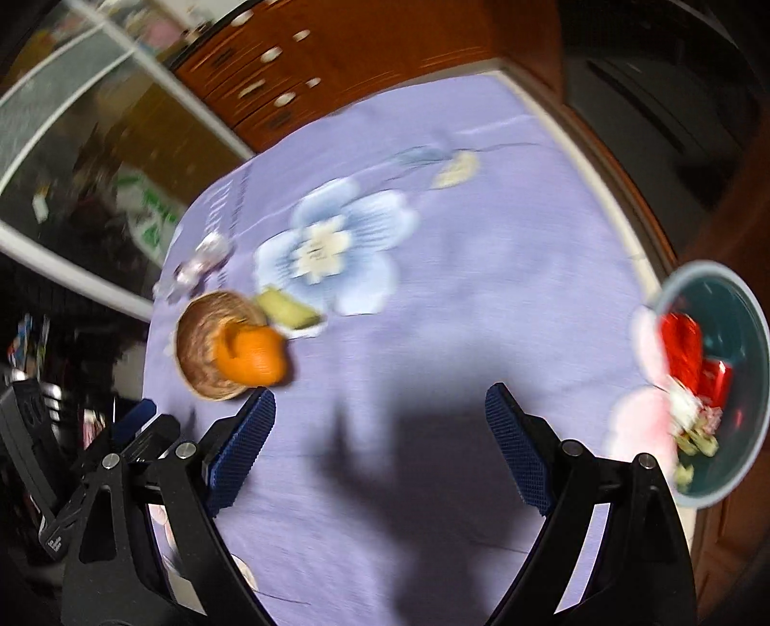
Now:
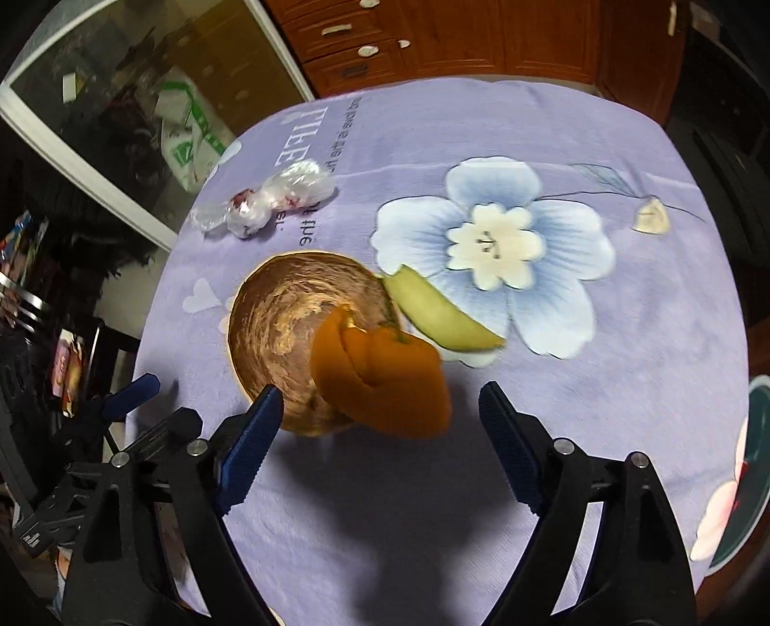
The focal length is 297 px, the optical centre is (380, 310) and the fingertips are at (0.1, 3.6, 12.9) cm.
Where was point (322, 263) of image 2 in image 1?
[219, 298]
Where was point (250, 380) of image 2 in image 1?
[193, 379]
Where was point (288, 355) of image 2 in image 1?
[216, 359]
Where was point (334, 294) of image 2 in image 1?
[231, 316]
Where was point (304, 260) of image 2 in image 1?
[208, 300]
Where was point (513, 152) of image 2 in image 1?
[343, 171]
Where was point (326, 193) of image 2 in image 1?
[225, 252]
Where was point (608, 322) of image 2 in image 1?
[410, 274]
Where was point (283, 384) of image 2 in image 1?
[214, 377]
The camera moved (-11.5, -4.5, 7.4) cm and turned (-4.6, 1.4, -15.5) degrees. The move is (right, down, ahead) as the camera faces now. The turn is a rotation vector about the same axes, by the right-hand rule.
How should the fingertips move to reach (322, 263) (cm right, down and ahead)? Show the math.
In image 1: (219, 298)
Lens distortion: too large to triangulate
Depth by eye ≈ 17.5 cm
Right of the camera = (x - centre x) * depth / focal length = (322 - 380) * 17.5 / 297 = -3.4 cm
Down from the camera = (y - centre y) * depth / focal length = (263 - 310) * 17.5 / 297 = -2.8 cm
From the fingertips = (right, down, depth) - fingertips = (-3.4, -2.8, 17.5) - (0.1, 3.6, 12.9) = (-3.5, -6.4, 4.6) cm
Between the fingers? no
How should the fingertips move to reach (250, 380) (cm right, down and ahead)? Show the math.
In image 1: (193, 379)
Lens distortion: large, but it has little effect on this depth
With the camera's turn undone = (193, 379) rotated by (4.6, -1.4, 15.5) degrees = (176, 302)
Shift in y = 302 - 380 = -78 px
Pixels from centre = 302 - 310 = -8 px
Depth = (focal length * move down - pixels from centre * move ahead) / shift = (297 * (-4.5) - (-8) * 7.4) / (-78) = (-1336.5 - (-59.2)) / (-78) = -1277.3 / (-78) = 16.4 cm
Right of the camera ≈ -7.8 cm
Down from the camera ≈ 4.2 cm
From the fingertips = (right, down, depth) - fingertips = (-7.8, 4.2, 16.4) - (0.1, 3.6, 12.9) = (-7.9, 0.6, 3.5) cm
Between the fingers? no
